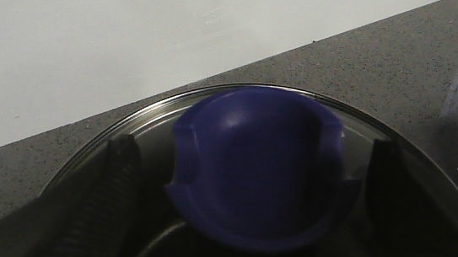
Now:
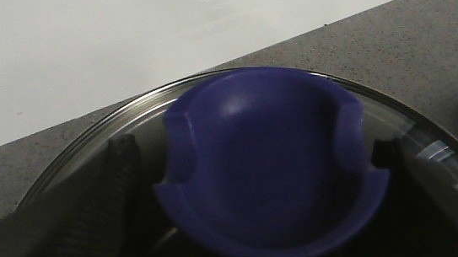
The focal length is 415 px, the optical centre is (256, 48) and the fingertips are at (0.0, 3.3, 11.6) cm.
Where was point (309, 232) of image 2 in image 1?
[290, 226]
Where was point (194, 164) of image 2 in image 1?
[198, 169]
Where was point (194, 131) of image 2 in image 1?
[198, 141]
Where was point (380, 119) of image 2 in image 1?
[357, 134]
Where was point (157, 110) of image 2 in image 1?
[159, 120]
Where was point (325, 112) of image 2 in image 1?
[311, 129]
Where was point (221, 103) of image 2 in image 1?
[221, 117]
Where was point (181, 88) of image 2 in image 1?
[182, 101]
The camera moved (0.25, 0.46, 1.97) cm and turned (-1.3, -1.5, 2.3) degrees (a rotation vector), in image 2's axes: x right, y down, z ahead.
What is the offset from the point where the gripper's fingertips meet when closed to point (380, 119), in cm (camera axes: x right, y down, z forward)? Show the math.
In image 1: (357, 134)
Lens distortion: small
With the camera's turn undone = (357, 134) rotated by (1.3, 1.5, -2.3) degrees = (371, 120)
Parallax in x = 371 - 380 = -9 px, too small to triangulate
Depth: about 18.0 cm
Right of the camera = (x - centre x) * depth / focal length = (380 - 256) * 18.0 / 415 = 5.4 cm
Down from the camera = (y - centre y) * depth / focal length = (119 - 48) * 18.0 / 415 = 3.1 cm
From the fingertips = (right, down, depth) - fingertips = (5.4, 3.1, 18.0) - (0.0, 3.3, 11.6) = (5.4, -0.2, 6.4) cm
Is that point where the fingertips would close? no
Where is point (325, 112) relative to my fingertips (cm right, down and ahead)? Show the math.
In image 1: (311, 129)
Lens distortion: small
With the camera's turn undone = (311, 129) rotated by (1.3, 1.5, -2.3) degrees = (325, 117)
Parallax in y = 117 - 112 = 5 px, too small to triangulate
Depth: about 11.9 cm
Right of the camera = (x - centre x) * depth / focal length = (325 - 256) * 11.9 / 415 = 2.0 cm
Down from the camera = (y - centre y) * depth / focal length = (112 - 48) * 11.9 / 415 = 1.8 cm
From the fingertips = (right, down, depth) - fingertips = (2.0, 1.8, 11.9) - (0.0, 3.3, 11.6) = (2.0, -1.5, 0.3) cm
Is that point where the fingertips would close? maybe
